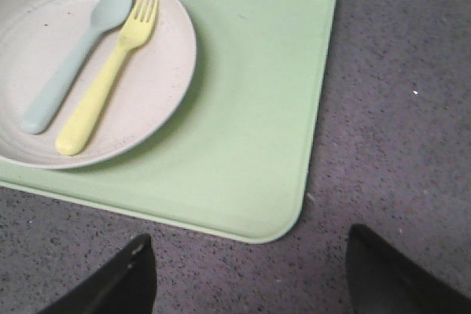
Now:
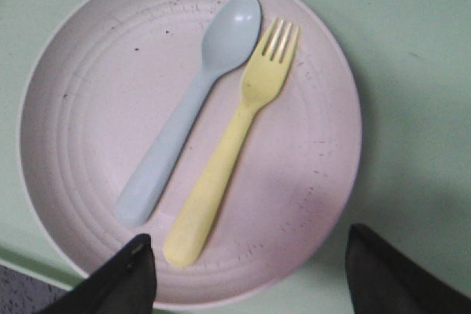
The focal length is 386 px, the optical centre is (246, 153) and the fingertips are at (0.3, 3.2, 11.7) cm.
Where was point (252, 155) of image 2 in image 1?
[128, 82]
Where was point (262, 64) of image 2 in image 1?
[134, 24]
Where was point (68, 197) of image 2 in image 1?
out of view
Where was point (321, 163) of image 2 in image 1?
[177, 80]
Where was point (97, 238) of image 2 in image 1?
[5, 142]
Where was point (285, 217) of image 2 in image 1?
[150, 117]
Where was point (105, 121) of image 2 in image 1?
[18, 71]
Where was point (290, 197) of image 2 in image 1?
[155, 105]
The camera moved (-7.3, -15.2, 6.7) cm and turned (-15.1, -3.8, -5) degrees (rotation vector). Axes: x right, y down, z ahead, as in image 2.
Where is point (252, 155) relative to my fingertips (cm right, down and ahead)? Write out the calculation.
In image 1: (128, 82)
Lens distortion: small
Without the rotation = (128, 82) rotated by (15.1, 3.8, 5) degrees = (158, -39)
Shift in y = -39 - 155 = -194 px
Pixels from centre = -39 - 153 = -192 px
Depth = (focal length · move down - pixels from centre · move ahead) / shift = (386 · (-15.2) - (-192) · 6.7) / (-194) = (-5867.2 - (-1286.4)) / (-194) = -4580.8 / (-194) = 23.6 cm
Right of the camera = (x - centre x) · depth / focal length = (252 - 246) · 23.6 / 386 = 0.4 cm
Down from the camera = (y - centre y) · depth / focal length = (155 - 153) · 23.6 / 386 = 0.1 cm
From the fingertips = (right, down, depth) - fingertips = (0.4, 0.1, 23.6) - (0.3, 3.2, 11.7) = (0.1, -3.1, 11.9) cm
Between the fingers? no
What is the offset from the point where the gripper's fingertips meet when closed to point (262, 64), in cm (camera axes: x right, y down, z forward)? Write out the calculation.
In image 1: (134, 24)
Lens distortion: small
Without the rotation = (134, 24) rotated by (15.1, 3.8, 5) degrees = (166, -109)
Shift in y = -109 - 64 = -173 px
Pixels from centre = -109 - 153 = -262 px
Depth = (focal length · move down - pixels from centre · move ahead) / shift = (386 · (-15.2) - (-262) · 6.7) / (-173) = (-5867.2 - (-1755.4)) / (-173) = -4111.8 / (-173) = 23.8 cm
Right of the camera = (x - centre x) · depth / focal length = (262 - 246) · 23.8 / 386 = 1.0 cm
Down from the camera = (y - centre y) · depth / focal length = (64 - 153) · 23.8 / 386 = -5.5 cm
From the fingertips = (right, down, depth) - fingertips = (1.0, -5.5, 23.8) - (0.3, 3.2, 11.7) = (0.7, -8.7, 12.1) cm
Between the fingers? no
